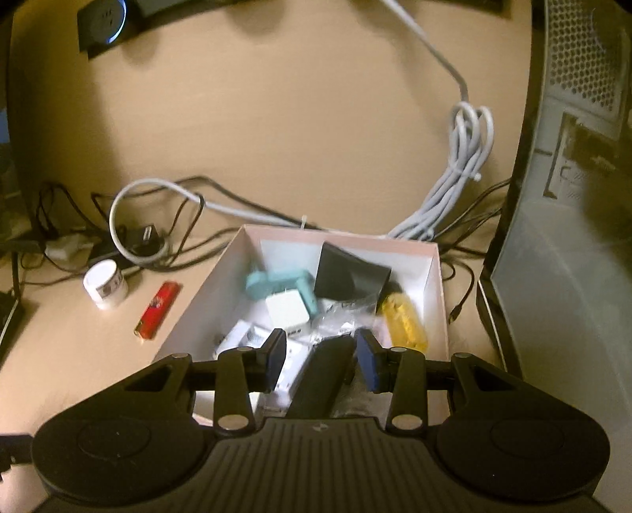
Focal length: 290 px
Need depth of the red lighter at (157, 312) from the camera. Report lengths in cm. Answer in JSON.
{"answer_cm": 29}
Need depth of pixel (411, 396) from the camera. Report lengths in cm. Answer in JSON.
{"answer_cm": 7}
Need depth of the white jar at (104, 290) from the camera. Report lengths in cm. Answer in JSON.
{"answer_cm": 29}
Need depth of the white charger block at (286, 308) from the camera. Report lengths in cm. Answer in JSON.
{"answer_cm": 27}
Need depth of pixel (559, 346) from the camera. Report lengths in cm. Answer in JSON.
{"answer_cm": 14}
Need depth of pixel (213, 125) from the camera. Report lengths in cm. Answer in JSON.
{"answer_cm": 30}
